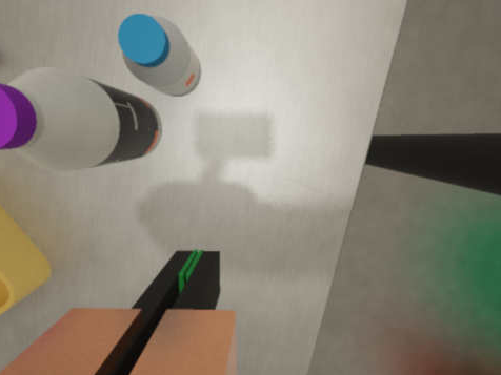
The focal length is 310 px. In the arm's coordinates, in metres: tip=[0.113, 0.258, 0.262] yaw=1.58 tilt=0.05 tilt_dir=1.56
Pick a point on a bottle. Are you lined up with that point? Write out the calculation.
Bottle: at (73, 121)
Spot straight below the gripper: (229, 189)
Offset right in the picture ≈ -0.074 m
Offset up in the picture ≈ 0.061 m
Picture right, in the arm's axes = (cos(yaw), sin(yaw)) = (cos(1.58), sin(1.58)) = (-0.009, 1.000)
Picture up, in the arm's axes = (-sin(yaw), cos(yaw)) = (-1.000, -0.009)
Move = offset right × picture right + offset up × picture up = -0.074 × (-0.009, 1.000) + 0.061 × (-1.000, -0.009) = (-0.060, -0.075) m
Target = tip + move = (0.113, 0.258) + (-0.060, -0.075) = (0.053, 0.183) m
Length of the move = √((-0.060)² + (-0.075)²) = 0.096 m
Lined up (within 0.02 m)? 0.096 ≥ 0.02, so no
